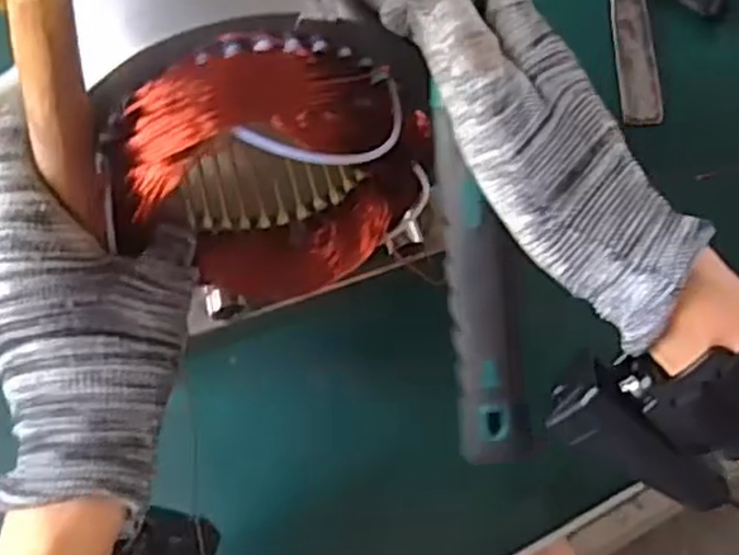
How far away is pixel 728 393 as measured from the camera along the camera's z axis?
9.95 inches

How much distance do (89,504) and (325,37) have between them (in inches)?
7.32

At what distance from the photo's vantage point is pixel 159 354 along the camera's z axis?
1.021 ft

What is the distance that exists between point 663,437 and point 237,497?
0.240 m

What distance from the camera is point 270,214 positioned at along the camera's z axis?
401 millimetres

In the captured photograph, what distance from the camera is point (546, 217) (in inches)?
9.94

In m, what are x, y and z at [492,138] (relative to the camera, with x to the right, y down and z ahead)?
(0.039, -0.044, 0.252)

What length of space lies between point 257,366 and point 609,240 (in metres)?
0.236

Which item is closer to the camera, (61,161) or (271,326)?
(61,161)

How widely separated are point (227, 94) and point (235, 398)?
0.624 ft

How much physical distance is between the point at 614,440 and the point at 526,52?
0.146m

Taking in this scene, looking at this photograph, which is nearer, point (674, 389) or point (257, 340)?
point (674, 389)

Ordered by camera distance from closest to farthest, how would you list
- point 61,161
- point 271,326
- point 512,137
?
1. point 512,137
2. point 61,161
3. point 271,326

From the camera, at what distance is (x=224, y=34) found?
30.1cm

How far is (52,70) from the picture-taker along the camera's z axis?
0.275m

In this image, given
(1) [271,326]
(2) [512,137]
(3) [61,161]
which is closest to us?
(2) [512,137]

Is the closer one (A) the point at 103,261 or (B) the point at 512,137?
(B) the point at 512,137

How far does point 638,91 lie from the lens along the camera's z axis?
46.2 cm

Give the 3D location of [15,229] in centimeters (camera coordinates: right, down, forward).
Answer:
(-12.0, -1.8, 29.5)

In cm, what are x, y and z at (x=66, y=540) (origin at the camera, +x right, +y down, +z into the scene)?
(-9.9, 8.6, 29.7)

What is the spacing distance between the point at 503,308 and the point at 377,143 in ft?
0.261

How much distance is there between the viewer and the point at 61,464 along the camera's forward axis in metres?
0.298

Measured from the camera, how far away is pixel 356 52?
31.4cm
